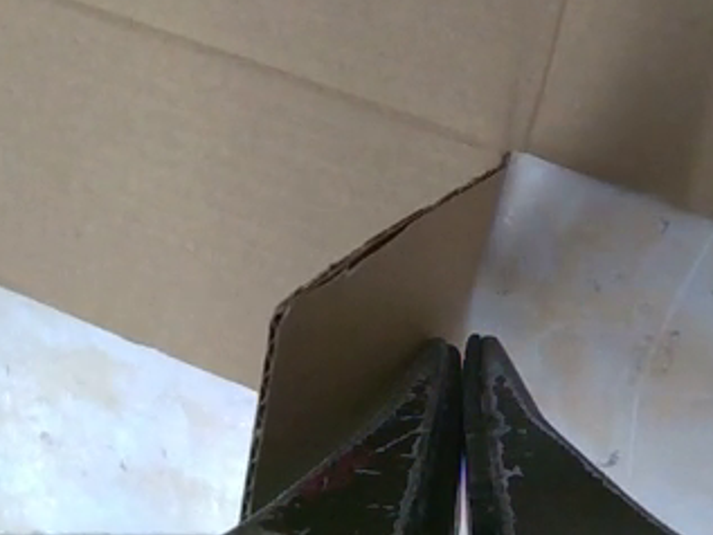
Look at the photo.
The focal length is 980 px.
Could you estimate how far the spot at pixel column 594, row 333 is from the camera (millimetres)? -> 150 millimetres
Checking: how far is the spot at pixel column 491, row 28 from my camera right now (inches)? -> 5.4 inches
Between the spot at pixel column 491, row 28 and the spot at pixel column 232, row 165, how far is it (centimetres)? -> 5.2 centimetres
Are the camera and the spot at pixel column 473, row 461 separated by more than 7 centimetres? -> yes
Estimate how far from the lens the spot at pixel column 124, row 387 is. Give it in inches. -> 8.0 inches
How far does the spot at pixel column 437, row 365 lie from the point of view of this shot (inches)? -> 5.0 inches
